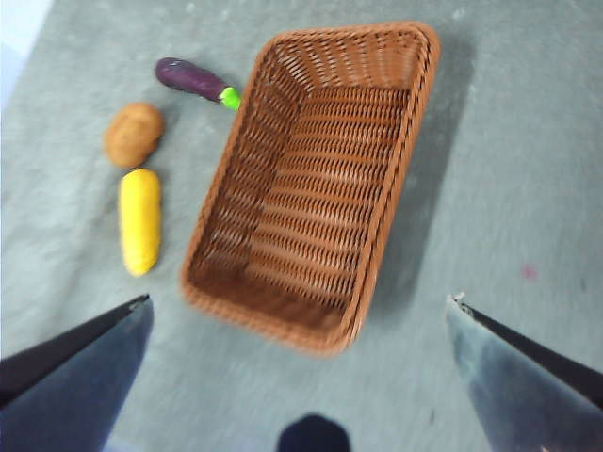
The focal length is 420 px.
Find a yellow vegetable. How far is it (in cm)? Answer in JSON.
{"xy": [138, 188], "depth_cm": 50.5}
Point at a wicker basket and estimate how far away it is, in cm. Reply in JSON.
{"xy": [285, 253], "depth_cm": 42.1}
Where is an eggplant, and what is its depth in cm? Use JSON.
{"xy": [179, 74], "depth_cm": 53.4}
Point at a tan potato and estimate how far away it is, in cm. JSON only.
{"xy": [133, 134], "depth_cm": 52.9}
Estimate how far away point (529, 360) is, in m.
0.095
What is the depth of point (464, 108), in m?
0.393
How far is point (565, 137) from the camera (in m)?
0.346
